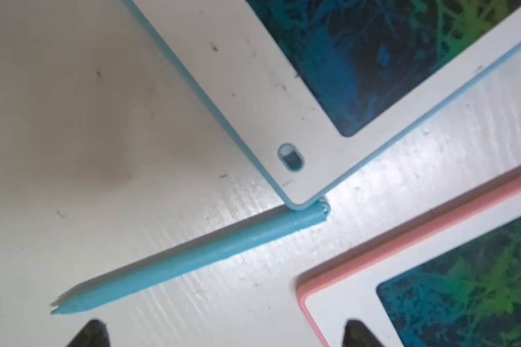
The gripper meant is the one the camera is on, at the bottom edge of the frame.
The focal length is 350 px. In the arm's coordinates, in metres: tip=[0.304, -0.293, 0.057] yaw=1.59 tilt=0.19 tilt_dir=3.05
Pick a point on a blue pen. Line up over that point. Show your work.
Blue pen: at (288, 222)
Where the gripper would land: (223, 249)
Error right in the picture ≈ 0.025 m
Error up in the picture ≈ 0.012 m
Picture right, in the arm's axes = (cos(yaw), sin(yaw)) = (cos(1.59), sin(1.59)) = (-0.019, 1.000)
Picture up, in the arm's axes = (-sin(yaw), cos(yaw)) = (-1.000, -0.019)
Move = error right × picture right + error up × picture up = 0.025 × (-0.019, 1.000) + 0.012 × (-1.000, -0.019) = (-0.012, 0.025) m
Target = tip + move = (0.304, -0.293) + (-0.012, 0.025) = (0.292, -0.268) m
Distance to move = √((-0.012)² + 0.025²) = 0.028 m
Already lined up (within 0.02 m)? 0.028 ≥ 0.02, so no
